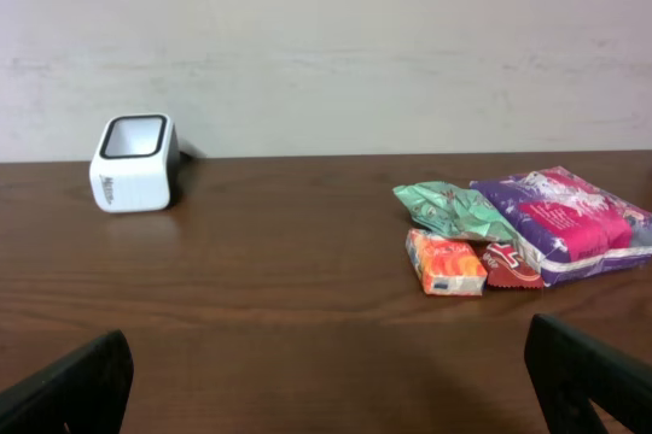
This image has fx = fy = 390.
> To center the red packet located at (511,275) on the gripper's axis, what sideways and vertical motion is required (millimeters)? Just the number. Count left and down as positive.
[-165, 116]
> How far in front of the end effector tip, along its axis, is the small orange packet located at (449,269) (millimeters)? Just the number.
215
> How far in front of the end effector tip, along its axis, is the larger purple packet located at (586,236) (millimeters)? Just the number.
224
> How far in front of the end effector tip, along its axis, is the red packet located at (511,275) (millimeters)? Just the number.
215
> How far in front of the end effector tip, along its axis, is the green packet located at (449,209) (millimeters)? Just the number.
274
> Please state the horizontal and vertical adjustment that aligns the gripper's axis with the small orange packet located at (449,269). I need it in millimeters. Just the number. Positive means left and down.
[-111, 111]
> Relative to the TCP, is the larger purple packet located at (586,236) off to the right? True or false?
True
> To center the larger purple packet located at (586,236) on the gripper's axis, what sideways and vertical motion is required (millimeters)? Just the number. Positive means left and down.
[-227, 83]
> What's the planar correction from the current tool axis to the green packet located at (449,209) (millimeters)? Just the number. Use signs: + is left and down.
[-124, 80]
